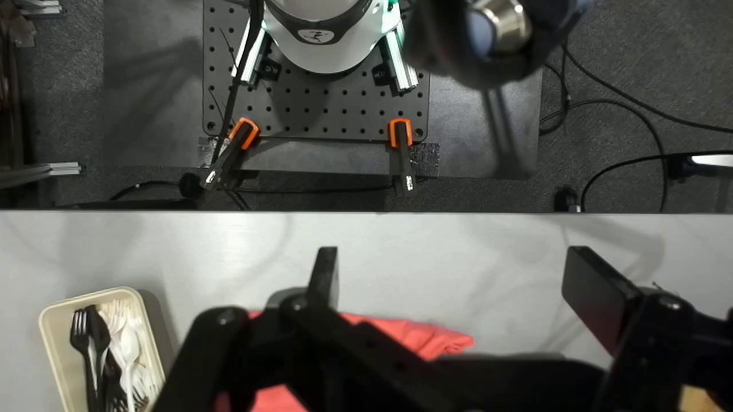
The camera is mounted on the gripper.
- Is point (591, 26) or point (312, 264) the nearer one?
[A] point (591, 26)
[B] point (312, 264)
- [B]
- Estimate how far from the lens the sweatshirt @ (415, 335) is.
[A] 13.4 cm
[B] 62.3 cm
[C] 22.4 cm
[D] 37.3 cm
- [B]
- Camera-wise, point (28, 305) or point (446, 389), which is closer?
[A] point (28, 305)
[B] point (446, 389)
- [B]
- What depth does the camera see point (222, 95) at?
[A] 21.2 cm
[B] 90.7 cm
[C] 55.9 cm
[D] 34.4 cm
- [C]
- Point (463, 191) — depth?
[A] 140.2 cm
[B] 246.2 cm
- [A]
- The sweatshirt @ (415, 335) from point (312, 264), distance?
[A] 51.8 cm
[B] 31.3 cm
[C] 18.9 cm
[D] 85.8 cm
- [C]
- Checking: how far is point (97, 357) from my camera right now?
[A] 38.9 cm
[B] 102.6 cm
[C] 63.2 cm
- [C]
- Can you measure point (591, 26) to point (463, 191)?
[A] 38.8 cm
[B] 67.0 cm
[C] 22.5 cm
[D] 13.0 cm
- [B]
